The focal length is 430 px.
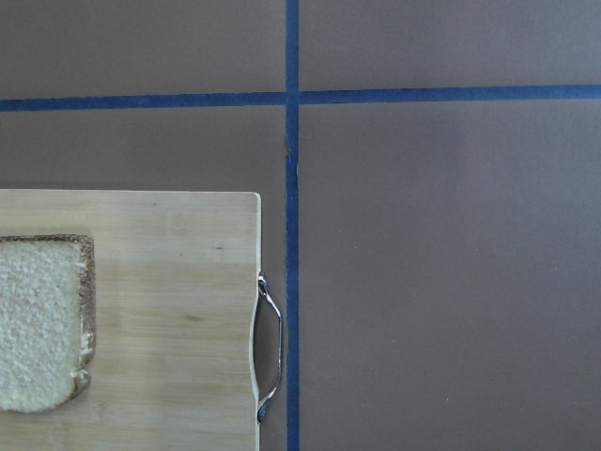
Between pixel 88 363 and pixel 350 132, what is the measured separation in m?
0.279

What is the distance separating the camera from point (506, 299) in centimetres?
33.7

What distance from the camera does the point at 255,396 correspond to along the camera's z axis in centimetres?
34.2

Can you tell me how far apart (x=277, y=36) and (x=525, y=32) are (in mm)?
190

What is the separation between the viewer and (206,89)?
34.8 centimetres

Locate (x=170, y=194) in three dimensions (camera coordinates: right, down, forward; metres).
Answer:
(-0.103, -0.024, 0.342)

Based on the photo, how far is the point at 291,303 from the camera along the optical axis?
348 millimetres

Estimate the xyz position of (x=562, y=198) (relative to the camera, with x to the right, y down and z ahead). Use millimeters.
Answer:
(200, -19, 332)

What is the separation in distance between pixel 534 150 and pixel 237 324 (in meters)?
0.266

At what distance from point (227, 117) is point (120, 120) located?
0.290 ft

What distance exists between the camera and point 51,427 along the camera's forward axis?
1.151 feet

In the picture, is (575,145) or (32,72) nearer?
(575,145)

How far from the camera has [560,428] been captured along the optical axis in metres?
0.337

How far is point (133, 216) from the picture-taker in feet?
1.127

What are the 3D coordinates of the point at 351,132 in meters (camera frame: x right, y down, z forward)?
(0.039, -0.072, 0.341)

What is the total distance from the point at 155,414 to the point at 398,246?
0.234 meters

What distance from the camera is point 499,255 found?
1.104 feet

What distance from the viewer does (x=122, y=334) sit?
346mm

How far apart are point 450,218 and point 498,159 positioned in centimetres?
5.8

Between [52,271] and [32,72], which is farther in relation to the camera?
[32,72]
